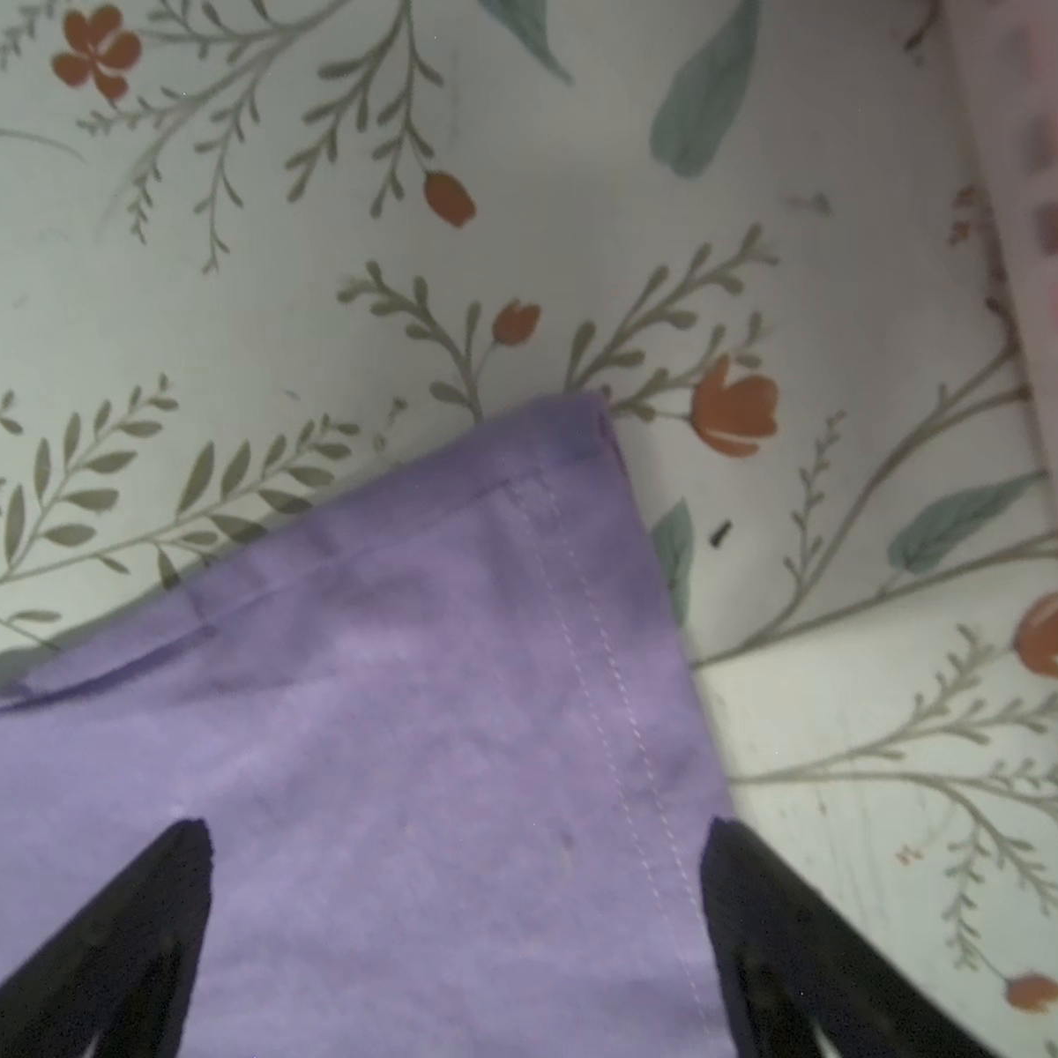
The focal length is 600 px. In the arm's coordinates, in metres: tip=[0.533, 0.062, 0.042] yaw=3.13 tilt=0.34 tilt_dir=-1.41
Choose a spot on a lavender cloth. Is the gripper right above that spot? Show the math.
Lavender cloth: pixel (412, 699)
Where the gripper would land: (465, 756)
Error right in the picture ~ -0.010 m
Error up in the picture ~ 0.012 m
Picture right, in the arm's axes = (cos(yaw), sin(yaw)) = (cos(3.13), sin(3.13)) = (-1.000, 0.012)
Picture up, in the arm's axes = (-sin(yaw), cos(yaw)) = (-0.012, -1.000)
Move = error right * picture right + error up * picture up = -0.010 * (-1.000, 0.012) + 0.012 * (-0.012, -1.000) = (0.010, -0.012) m
Goal = tip + move = (0.533, 0.062) + (0.010, -0.012) = (0.543, 0.050) m
Distance to move = sqrt(0.010**2 + (-0.012)**2) = 0.016 m
Lined up (within 0.02 m)? 0.016 < 0.02, so yes
